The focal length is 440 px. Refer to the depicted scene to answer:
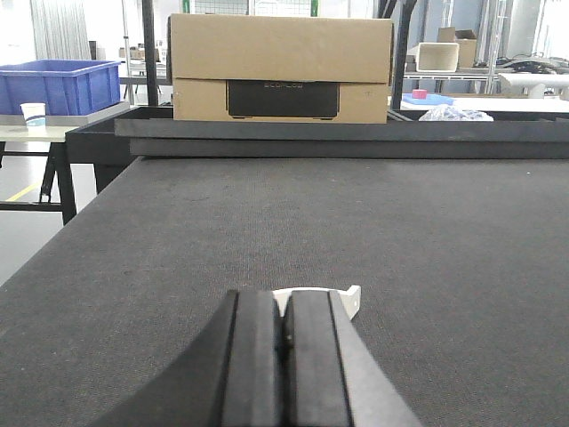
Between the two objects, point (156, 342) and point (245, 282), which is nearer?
point (156, 342)

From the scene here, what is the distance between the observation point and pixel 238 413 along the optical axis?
6.8cm

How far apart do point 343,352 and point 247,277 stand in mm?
384

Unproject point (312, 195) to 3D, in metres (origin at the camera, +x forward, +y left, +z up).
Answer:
(0.714, -0.063, -0.004)

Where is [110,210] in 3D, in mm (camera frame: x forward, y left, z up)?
(654, 242, -26)

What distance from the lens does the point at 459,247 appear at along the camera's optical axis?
1.751 ft

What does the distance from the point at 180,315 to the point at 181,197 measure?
325 mm

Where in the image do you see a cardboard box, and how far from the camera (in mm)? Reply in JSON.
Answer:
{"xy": [280, 66], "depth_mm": 902}

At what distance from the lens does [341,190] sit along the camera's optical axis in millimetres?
735

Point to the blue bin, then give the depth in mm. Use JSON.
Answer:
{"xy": [58, 84], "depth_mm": 1388}

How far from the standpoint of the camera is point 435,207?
666 mm

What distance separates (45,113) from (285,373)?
5.005 feet

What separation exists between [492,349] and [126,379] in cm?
28.4

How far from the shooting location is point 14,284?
0.455 m

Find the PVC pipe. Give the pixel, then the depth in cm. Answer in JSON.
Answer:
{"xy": [351, 300], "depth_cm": 39.7}

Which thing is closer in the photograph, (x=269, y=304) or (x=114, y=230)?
(x=269, y=304)

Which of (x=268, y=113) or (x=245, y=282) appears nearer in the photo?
(x=245, y=282)

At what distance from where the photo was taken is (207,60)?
0.890 metres

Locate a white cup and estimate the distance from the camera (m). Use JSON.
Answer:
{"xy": [33, 113], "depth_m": 1.322}

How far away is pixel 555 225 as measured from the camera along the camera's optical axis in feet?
1.976

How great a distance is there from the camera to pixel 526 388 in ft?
1.022
